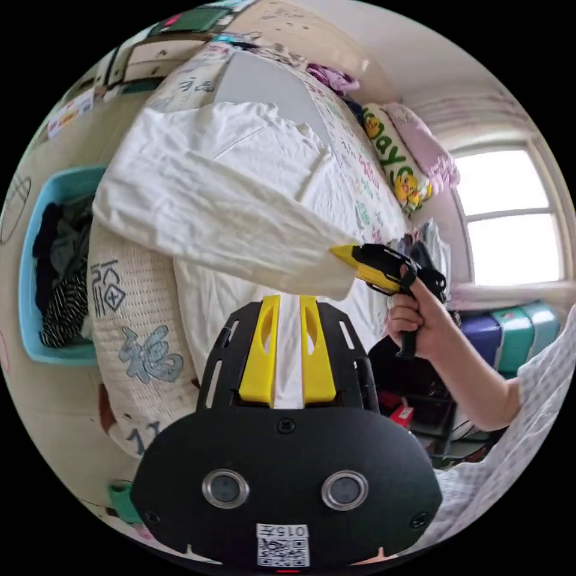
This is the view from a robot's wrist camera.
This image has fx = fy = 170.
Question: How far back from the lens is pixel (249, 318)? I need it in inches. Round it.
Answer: Close to 4 inches.

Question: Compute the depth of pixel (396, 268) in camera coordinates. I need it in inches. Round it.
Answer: Its depth is about 7 inches.

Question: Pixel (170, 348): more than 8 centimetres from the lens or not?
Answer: yes

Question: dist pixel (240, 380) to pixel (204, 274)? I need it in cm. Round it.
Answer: 17 centimetres or so.

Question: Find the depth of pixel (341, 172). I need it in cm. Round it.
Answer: Maybe 44 centimetres.

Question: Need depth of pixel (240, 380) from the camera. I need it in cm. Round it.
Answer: Estimated at 7 centimetres.

